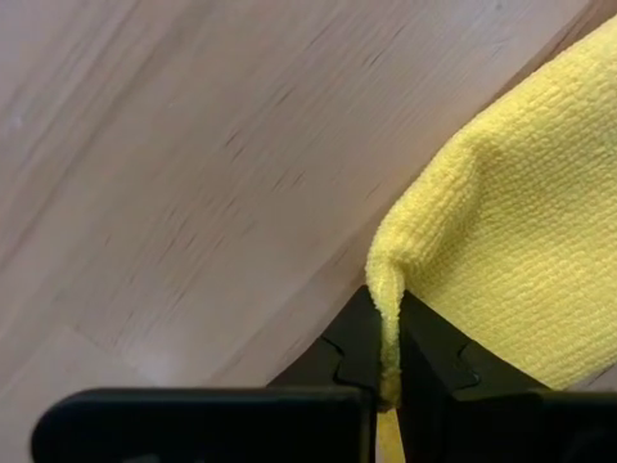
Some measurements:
Q1. Given 2.3 in, is the spot at (x=471, y=117) nearer the camera than that?
A1. no

Q2. Given 2 in, is the spot at (x=305, y=176) nearer the camera than that?
A2. no

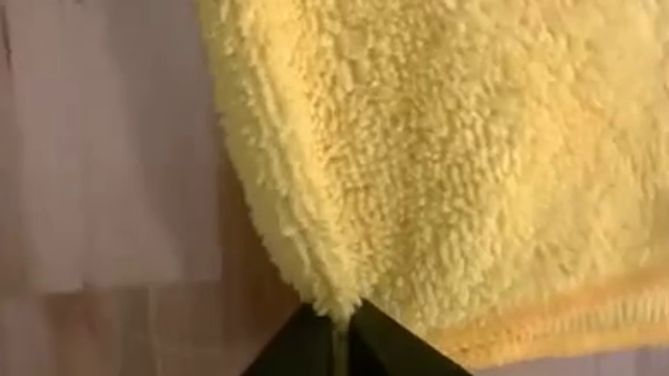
Q3. Given 7 in, is the spot at (x=100, y=61) nearer the camera than that?
A3. yes

Q4. Given 8 in, is the spot at (x=147, y=345) nearer the camera than that?
A4. yes

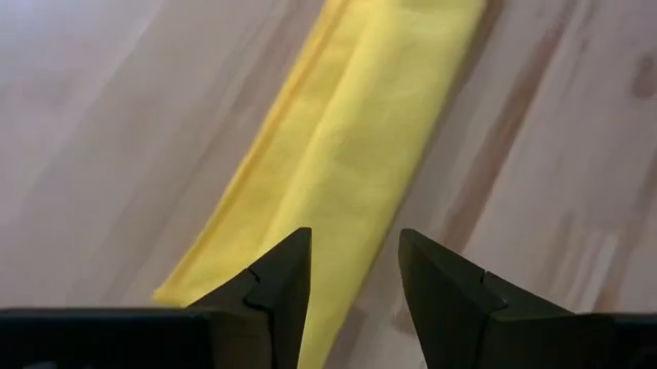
Q5. Given 20 in, is the spot at (x=154, y=259) nearer the camera than that?
A5. yes

Q6. Given 10 in, is the spot at (x=333, y=37) nearer the camera than that?
A6. yes

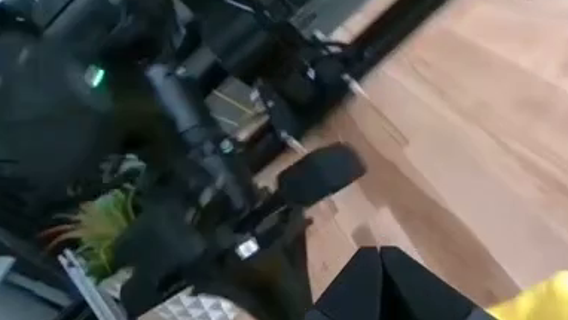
Q7. Given 29 in, is the spot at (x=318, y=194) nearer the camera than that?
A7. yes

Q8. Given 30 in, is the spot at (x=522, y=43) nearer the camera than that?
A8. yes

